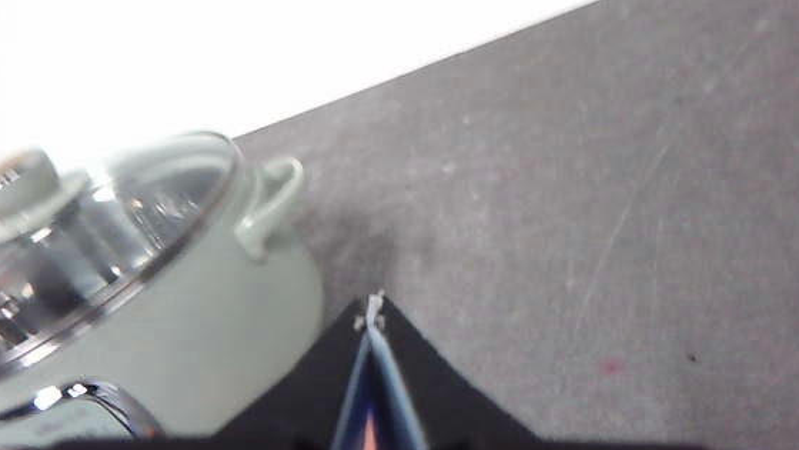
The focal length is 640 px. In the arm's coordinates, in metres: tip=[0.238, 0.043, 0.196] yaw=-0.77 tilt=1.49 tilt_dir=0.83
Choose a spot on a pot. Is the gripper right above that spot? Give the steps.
Pot: pixel (190, 336)
Going straight down, the gripper lands: below the image
Offset right in the image ≈ -0.130 m
Offset up in the image ≈ 0.151 m
Image right, in the arm's axes = (cos(yaw), sin(yaw)) = (cos(-0.77), sin(-0.77)) = (0.718, -0.696)
Image up, in the arm's axes = (-sin(yaw), cos(yaw)) = (0.696, 0.718)
Move = offset right × image right + offset up × image up = -0.130 × (0.718, -0.696) + 0.151 × (0.696, 0.718) = (0.012, 0.199) m
Goal = tip + move = (0.238, 0.043) + (0.012, 0.199) = (0.250, 0.242) m
Length of the move = √(0.012² + 0.199²) = 0.199 m
Lined up (within 0.02 m)? 0.199 ≥ 0.02, so no
